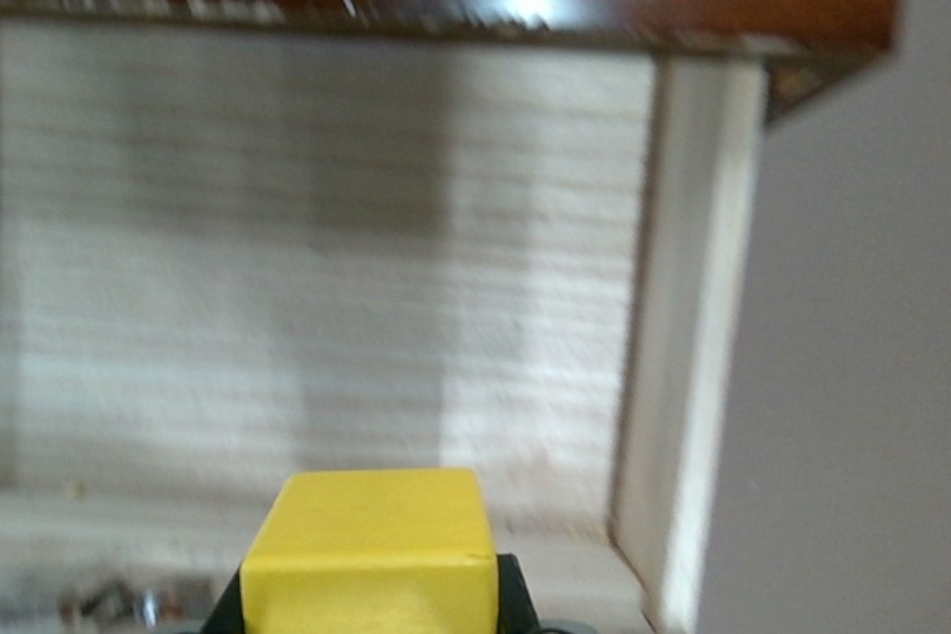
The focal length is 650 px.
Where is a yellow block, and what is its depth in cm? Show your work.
Pixel: (369, 568)
Edge pixels: (243, 608), (496, 608)
Size in the image = 496 - 243 = 253 px
Physical size ~ 5.0 cm
Depth = focal length * physical size / size in the image = 650 * 5.0 / 253 = 12.8 cm
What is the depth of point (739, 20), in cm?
14.1
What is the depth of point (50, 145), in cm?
23.3
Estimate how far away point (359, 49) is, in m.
0.23
